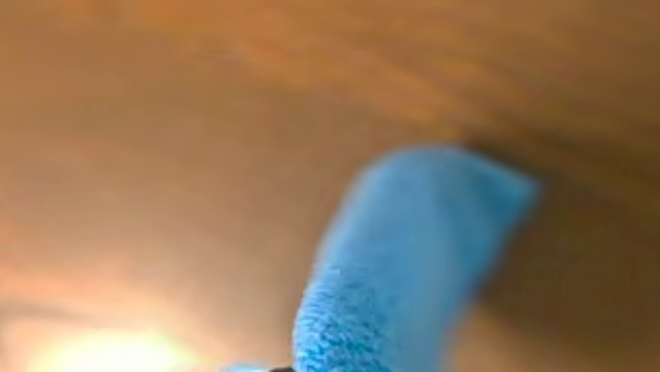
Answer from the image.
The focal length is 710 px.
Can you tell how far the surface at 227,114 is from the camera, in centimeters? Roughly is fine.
46
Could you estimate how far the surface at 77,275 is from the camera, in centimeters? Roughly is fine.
45
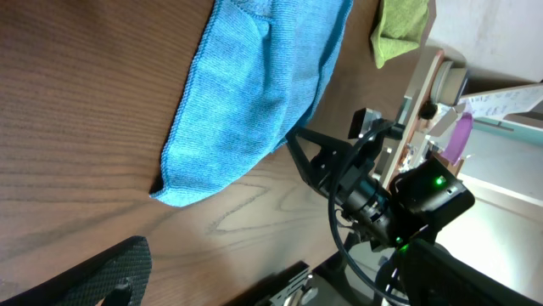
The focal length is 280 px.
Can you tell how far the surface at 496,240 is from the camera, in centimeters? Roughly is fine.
292
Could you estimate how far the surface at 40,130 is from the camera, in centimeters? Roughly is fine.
16
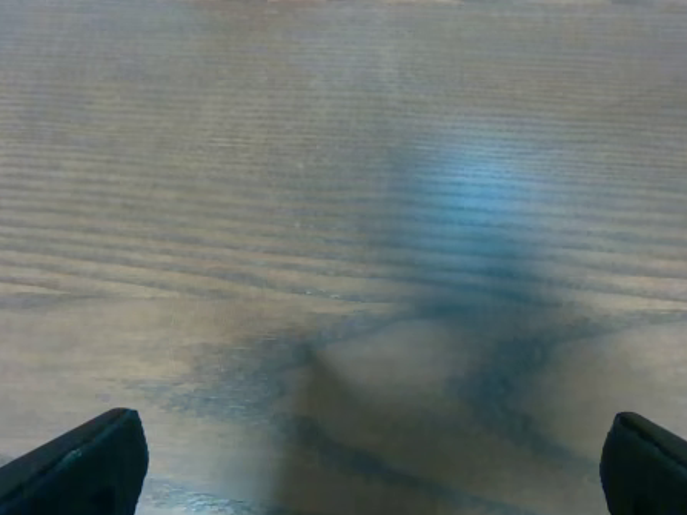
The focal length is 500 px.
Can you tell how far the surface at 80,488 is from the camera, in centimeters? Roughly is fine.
8
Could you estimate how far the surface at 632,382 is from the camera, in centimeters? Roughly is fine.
18
